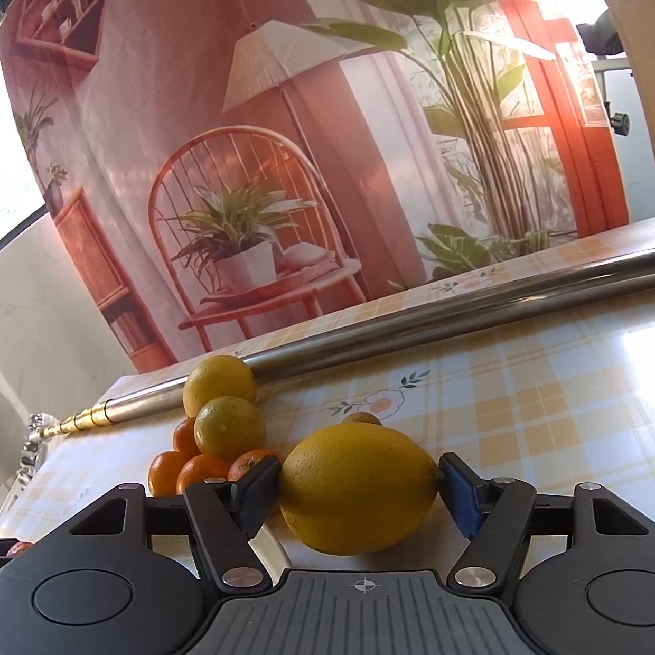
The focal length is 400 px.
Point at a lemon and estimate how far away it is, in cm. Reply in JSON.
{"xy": [357, 486], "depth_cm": 11.5}
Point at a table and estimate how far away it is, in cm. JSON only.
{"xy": [616, 400], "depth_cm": 16.7}
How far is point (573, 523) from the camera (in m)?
0.071
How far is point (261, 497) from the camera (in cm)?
10.8
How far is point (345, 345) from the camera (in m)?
0.295
